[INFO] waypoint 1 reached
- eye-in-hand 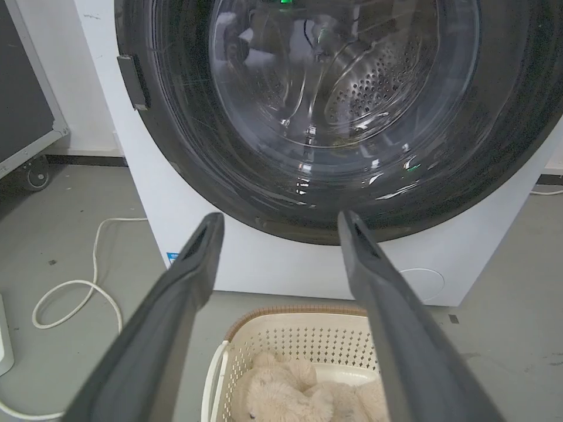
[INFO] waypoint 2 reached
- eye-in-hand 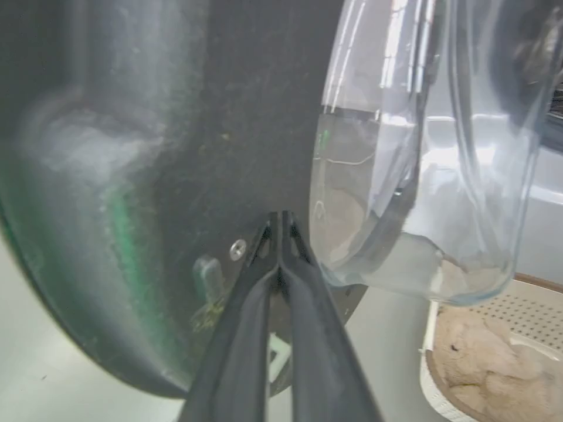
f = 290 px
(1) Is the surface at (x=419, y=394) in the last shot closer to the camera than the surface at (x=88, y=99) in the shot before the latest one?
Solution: Yep.
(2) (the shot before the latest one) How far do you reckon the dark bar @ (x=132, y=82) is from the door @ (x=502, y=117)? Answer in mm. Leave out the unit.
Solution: 413
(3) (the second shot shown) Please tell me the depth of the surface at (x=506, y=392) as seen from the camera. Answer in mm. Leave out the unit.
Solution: 382
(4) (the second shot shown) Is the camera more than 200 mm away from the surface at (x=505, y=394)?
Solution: Yep.
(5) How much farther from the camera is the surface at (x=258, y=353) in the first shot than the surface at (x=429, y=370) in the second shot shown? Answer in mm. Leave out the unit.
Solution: 113
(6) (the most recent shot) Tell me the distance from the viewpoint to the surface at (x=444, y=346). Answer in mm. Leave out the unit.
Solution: 440
